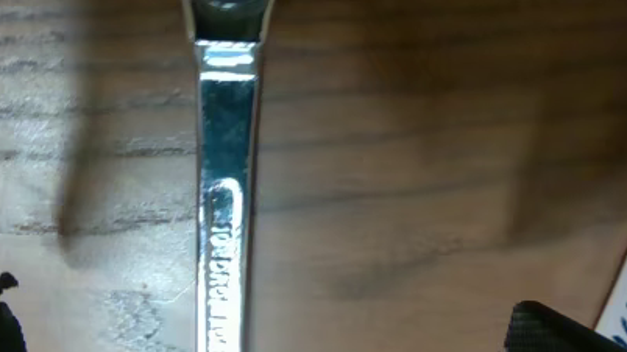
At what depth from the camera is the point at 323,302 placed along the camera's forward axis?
0.389ft

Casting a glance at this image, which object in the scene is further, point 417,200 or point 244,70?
point 417,200

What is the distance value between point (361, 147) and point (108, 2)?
0.175 ft

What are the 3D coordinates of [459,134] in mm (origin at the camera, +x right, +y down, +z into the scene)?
(28, -8, 102)

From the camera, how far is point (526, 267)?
11.9cm

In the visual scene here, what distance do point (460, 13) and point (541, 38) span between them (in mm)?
16

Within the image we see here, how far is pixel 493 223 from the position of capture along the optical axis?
113 millimetres

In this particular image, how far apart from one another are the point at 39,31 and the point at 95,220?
0.040 meters

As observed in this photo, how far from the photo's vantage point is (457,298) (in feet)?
0.399

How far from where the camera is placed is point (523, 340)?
3.73 inches

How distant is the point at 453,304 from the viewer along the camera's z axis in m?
0.123

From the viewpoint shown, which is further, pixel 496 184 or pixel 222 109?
pixel 496 184

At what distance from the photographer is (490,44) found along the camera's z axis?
9.4cm

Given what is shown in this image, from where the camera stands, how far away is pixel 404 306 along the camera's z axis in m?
0.121

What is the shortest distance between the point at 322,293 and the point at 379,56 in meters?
0.055

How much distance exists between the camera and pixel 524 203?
11.1 cm

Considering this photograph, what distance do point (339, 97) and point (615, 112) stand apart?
5.4 cm

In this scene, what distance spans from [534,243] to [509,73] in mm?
41

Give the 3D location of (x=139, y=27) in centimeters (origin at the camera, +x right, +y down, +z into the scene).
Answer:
(-3.0, -2.6, 8.5)

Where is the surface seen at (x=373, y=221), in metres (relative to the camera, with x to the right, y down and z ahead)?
(0.012, 0.010, 0.109)

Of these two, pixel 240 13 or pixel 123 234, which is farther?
pixel 123 234
